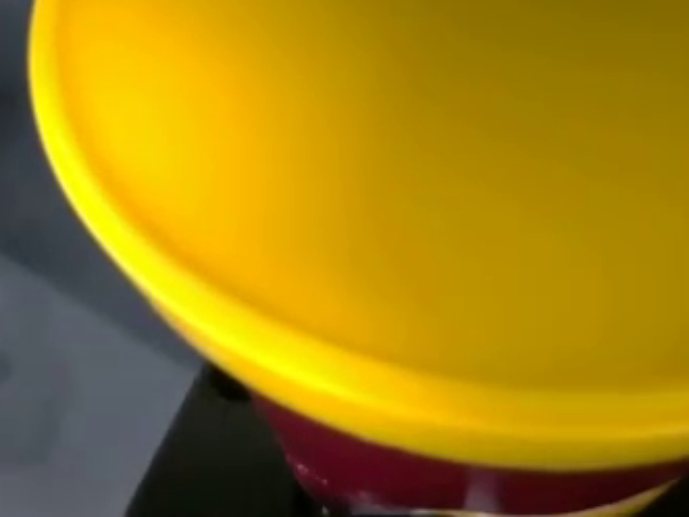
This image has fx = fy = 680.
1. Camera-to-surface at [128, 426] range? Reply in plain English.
The depth at the surface at [128, 426] is 25.9 centimetres.
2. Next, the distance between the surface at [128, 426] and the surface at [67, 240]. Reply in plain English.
The distance of the surface at [128, 426] from the surface at [67, 240] is about 9.0 centimetres.
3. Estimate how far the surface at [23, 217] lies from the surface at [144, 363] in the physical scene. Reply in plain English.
The real-world distance between the surface at [144, 363] and the surface at [23, 217] is approximately 9.7 centimetres.
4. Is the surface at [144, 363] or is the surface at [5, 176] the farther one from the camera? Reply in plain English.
As for the surface at [144, 363] and the surface at [5, 176], the farther away is the surface at [5, 176].
